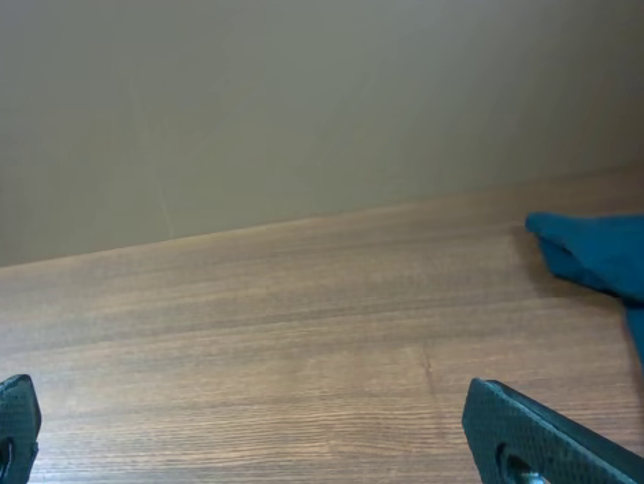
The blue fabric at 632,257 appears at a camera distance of 35.1 centimeters.
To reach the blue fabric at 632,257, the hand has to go right.
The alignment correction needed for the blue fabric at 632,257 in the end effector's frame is 29.5 centimeters to the right and 9.0 centimeters down.
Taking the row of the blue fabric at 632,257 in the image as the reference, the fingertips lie below it.
